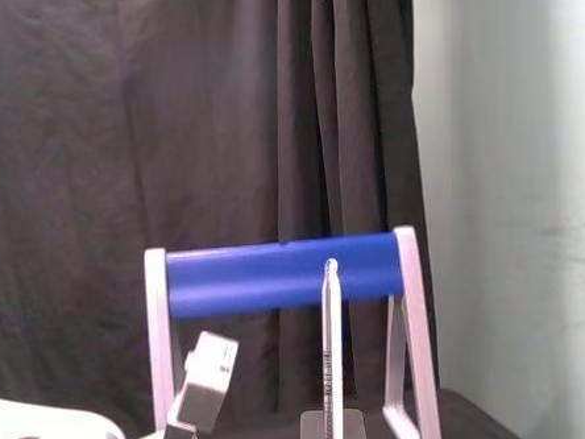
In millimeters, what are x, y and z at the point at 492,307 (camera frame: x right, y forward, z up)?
(446, 1143, -198)

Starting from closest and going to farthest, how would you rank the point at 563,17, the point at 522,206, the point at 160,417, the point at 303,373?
the point at 160,417 < the point at 563,17 < the point at 522,206 < the point at 303,373

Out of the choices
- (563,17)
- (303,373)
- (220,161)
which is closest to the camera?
(563,17)

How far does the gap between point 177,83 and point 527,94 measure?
29.62 inches

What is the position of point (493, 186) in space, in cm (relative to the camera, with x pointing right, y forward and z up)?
(42.7, 109.7, 7.0)

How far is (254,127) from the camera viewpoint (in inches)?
46.48

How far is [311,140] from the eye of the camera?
108.6cm

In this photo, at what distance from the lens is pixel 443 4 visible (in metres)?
1.218

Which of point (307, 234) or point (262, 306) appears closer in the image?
point (262, 306)

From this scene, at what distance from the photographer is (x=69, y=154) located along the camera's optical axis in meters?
1.254

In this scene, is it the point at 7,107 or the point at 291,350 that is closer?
the point at 291,350

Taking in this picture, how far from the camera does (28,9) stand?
4.088ft

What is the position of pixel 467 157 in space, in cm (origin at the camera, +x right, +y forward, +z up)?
(39.9, 118.4, 14.1)

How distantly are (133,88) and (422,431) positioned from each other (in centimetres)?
100.2

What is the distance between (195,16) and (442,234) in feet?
2.615

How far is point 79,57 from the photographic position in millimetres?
1238

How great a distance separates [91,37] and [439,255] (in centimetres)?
101.1

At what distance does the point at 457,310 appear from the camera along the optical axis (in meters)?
1.297

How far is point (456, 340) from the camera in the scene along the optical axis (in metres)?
1.323

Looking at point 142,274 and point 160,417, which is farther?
point 142,274

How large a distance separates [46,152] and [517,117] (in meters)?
1.058

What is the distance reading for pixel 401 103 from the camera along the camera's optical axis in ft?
3.010

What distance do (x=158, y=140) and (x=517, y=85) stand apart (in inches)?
30.82
